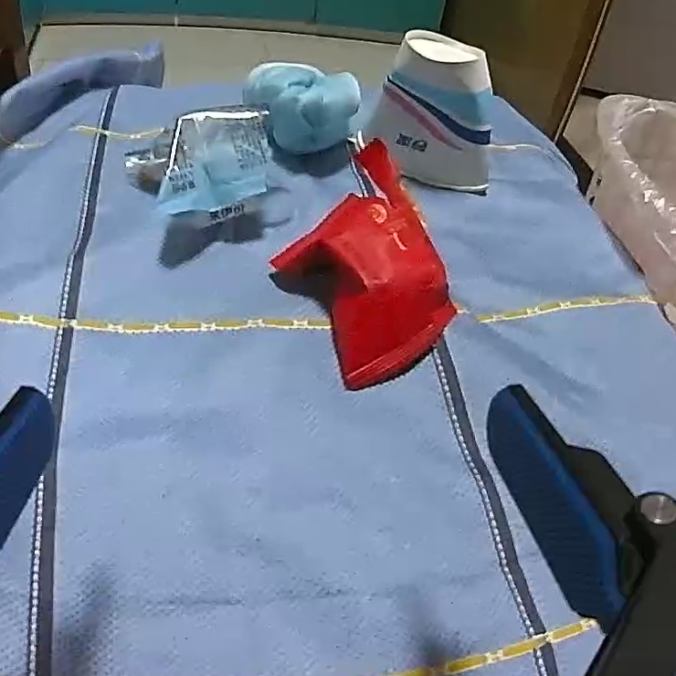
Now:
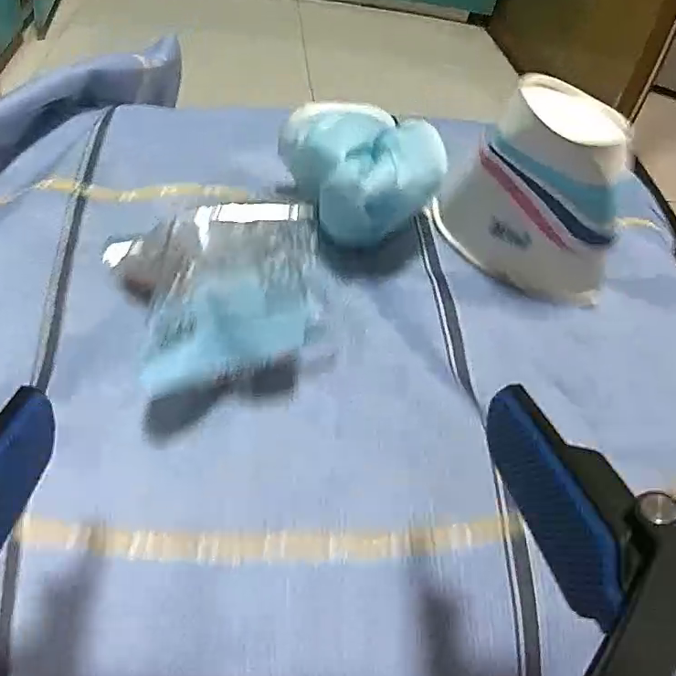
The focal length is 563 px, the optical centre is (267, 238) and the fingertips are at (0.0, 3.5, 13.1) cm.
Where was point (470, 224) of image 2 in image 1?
[383, 140]
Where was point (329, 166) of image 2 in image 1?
[276, 93]
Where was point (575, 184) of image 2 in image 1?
[451, 96]
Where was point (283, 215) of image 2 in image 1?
[248, 117]
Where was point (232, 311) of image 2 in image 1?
[218, 176]
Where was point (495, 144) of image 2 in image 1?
[392, 76]
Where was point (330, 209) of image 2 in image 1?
[278, 122]
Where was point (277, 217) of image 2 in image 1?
[244, 118]
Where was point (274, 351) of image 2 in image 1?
[247, 196]
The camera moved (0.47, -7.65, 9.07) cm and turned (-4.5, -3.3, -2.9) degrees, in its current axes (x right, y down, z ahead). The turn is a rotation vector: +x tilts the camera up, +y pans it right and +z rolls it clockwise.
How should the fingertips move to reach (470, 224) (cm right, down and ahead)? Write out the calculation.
Same point in image 1: (383, 140)
Lens distortion: small
Without the rotation = (383, 140) rotated by (4.5, 3.3, 2.9) degrees = (426, 99)
Parallax in y = 99 - 224 = -125 px
Pixels from centre = 99 - 238 = -139 px
Depth = (focal length * move down - pixels from centre * move ahead) / parallax = (563 * (-7.65) - (-139) * 9.07) / (-125) = (-4306.95 - (-1260.73)) / (-125) = -3046.22 / (-125) = 24.4 cm
Right of the camera ~ 9.2 cm
Down from the camera ~ -0.7 cm
From the fingertips = (right, down, depth) - fingertips = (9.2, -0.7, 24.4) - (0.0, 3.5, 13.1) = (9.2, -4.2, 11.3) cm
If I closed now, would that point be between the fingertips? no
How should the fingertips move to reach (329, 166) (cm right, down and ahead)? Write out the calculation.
Same point in image 1: (276, 93)
Lens distortion: small
Without the rotation = (276, 93) rotated by (4.5, 3.3, 2.9) degrees = (318, 46)
Parallax in y = 46 - 166 = -120 px
Pixels from centre = 46 - 238 = -192 px
Depth = (focal length * move down - pixels from centre * move ahead) / parallax = (563 * (-7.65) - (-192) * 9.07) / (-120) = (-4306.95 - (-1741.44)) / (-120) = -2565.51 / (-120) = 21.4 cm
Right of the camera = (x - centre x) * depth / focal length = (329 - 267) * 21.4 / 563 = 2.4 cm
Down from the camera = (y - centre y) * depth / focal length = (166 - 238) * 21.4 / 563 = -2.7 cm
From the fingertips = (right, down, depth) - fingertips = (2.4, -2.7, 21.4) - (0.0, 3.5, 13.1) = (2.4, -6.2, 8.3) cm
If I closed now, would that point be between the fingertips? no
